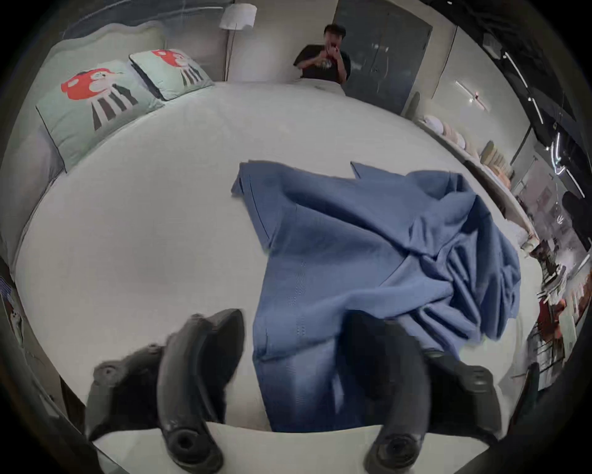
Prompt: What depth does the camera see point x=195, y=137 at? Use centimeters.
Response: ~23.5 centimeters

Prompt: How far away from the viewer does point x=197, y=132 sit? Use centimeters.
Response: ~24.8 centimeters

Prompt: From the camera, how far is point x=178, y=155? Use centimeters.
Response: ~20.0 centimeters

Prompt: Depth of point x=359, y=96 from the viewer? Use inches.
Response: ~79.5 inches

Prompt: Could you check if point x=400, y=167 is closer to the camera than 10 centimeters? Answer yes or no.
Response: no

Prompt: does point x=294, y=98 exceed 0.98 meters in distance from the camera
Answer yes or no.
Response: no

